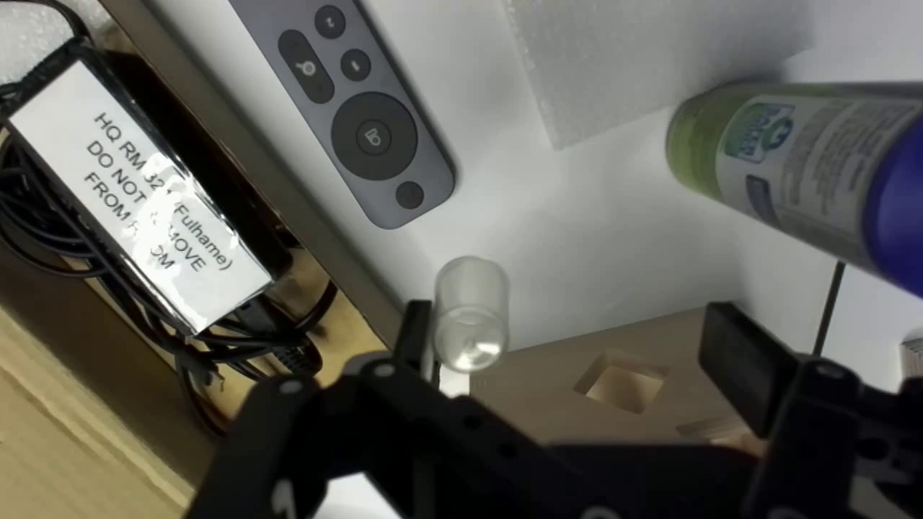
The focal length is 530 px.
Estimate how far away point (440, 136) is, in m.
0.243
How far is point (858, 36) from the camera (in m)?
0.228
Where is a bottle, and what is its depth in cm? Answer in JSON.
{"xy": [799, 152], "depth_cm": 14.9}
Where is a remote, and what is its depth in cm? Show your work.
Location: (315, 37)
Edges: (306, 120), (394, 64)
Span in the image = √((394 − 306)² + (120 − 64)²) = 104 px
Real span ≈ 4.7 cm
Depth = focal length × real span / span in the image = 530 × 4.7 / 104 = 24.0 cm
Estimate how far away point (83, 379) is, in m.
0.238
